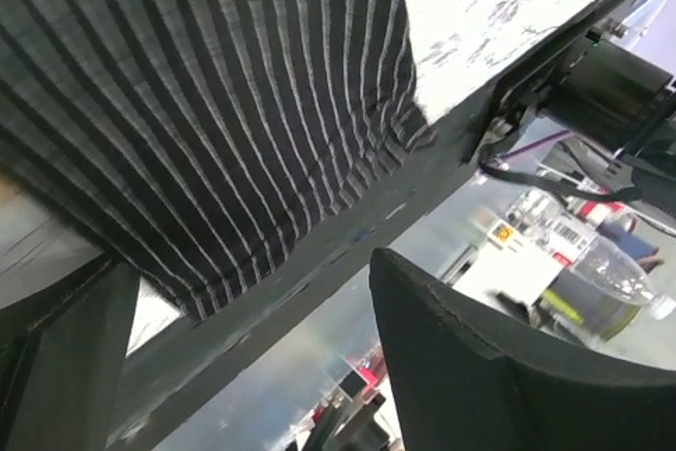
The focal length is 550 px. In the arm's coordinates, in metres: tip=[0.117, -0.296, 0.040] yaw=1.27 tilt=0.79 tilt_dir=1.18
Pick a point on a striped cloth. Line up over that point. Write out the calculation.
Striped cloth: pixel (161, 32)
Where the gripper would land: (205, 215)
Offset right in the picture ≈ -0.003 m
Offset up in the picture ≈ 0.064 m
Picture right, in the arm's axes = (cos(yaw), sin(yaw)) = (cos(1.27), sin(1.27)) = (0.296, 0.955)
Picture up, in the arm's axes = (-sin(yaw), cos(yaw)) = (-0.955, 0.296)
Move = offset right · picture right + offset up · picture up = -0.003 · (0.296, 0.955) + 0.064 · (-0.955, 0.296) = (-0.062, 0.016) m
Goal = tip + move = (0.117, -0.296) + (-0.062, 0.016) = (0.055, -0.280) m
Distance to move = √((-0.062)² + 0.016²) = 0.064 m
Lined up already (within 0.02 m)? 0.064 ≥ 0.02, so no
